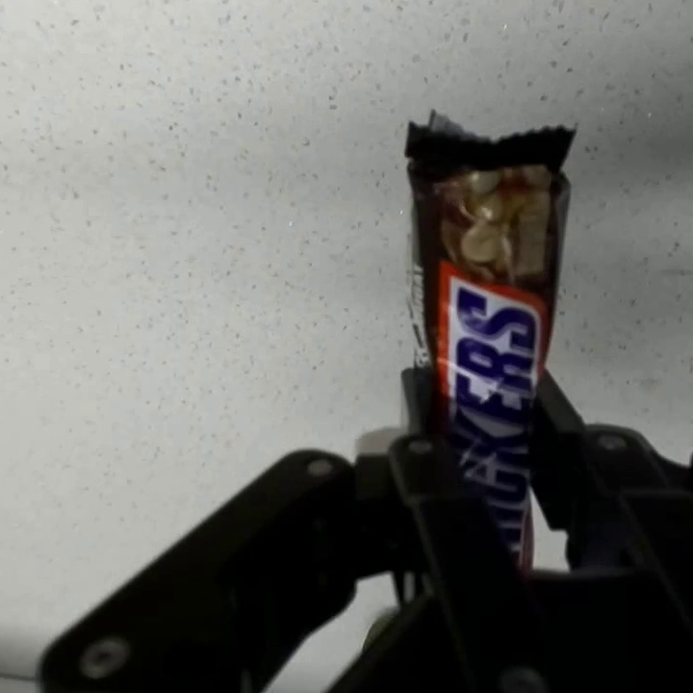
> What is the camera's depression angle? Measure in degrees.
56 degrees
